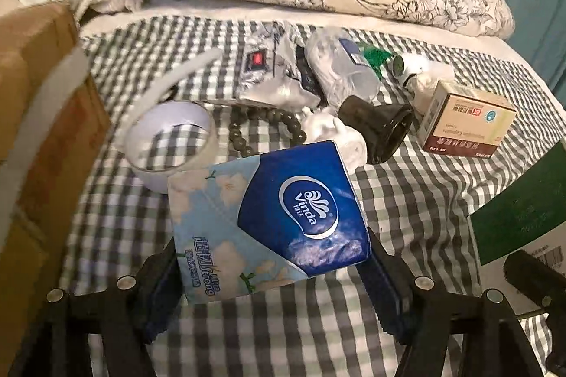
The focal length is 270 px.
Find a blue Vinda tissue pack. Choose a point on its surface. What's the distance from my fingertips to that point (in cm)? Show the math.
Where the fingertips would meet: pixel (274, 231), depth ~ 13.1 cm
Blue Vinda tissue pack: pixel (276, 219), depth ~ 9.3 cm
Forward = object depth - fingertip depth = 9.3 - 13.1 = -3.8 cm
Right of the fingertips ~ 0.1 cm
Down from the fingertips ~ -1.4 cm
Total distance = sqrt(forward**2 + right**2 + down**2) = sqrt((-3.8)**2 + 0.1**2 + (-1.4)**2) = 4.1 cm
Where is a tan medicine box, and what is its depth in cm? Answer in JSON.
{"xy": [466, 121], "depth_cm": 21.6}
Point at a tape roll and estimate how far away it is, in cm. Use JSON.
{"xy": [167, 115], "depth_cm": 23.9}
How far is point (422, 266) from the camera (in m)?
0.174
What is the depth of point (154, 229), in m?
0.184
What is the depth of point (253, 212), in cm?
9.4
